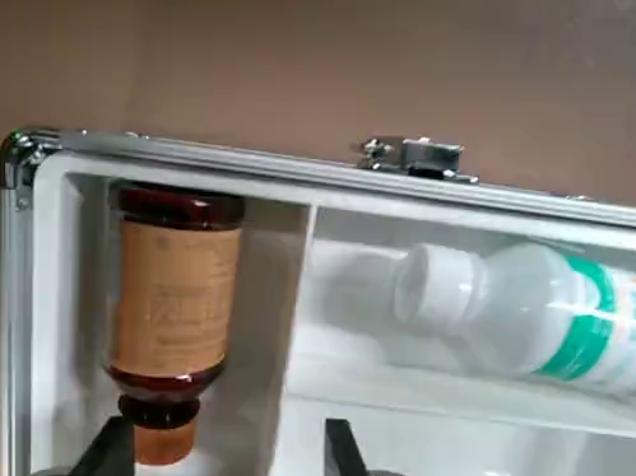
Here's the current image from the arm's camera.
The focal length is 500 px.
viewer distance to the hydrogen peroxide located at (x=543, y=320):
15.4 cm
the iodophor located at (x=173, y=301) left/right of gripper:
left
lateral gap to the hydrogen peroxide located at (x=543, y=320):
right by 9.8 cm
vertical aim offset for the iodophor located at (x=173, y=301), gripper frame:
up by 4.4 cm
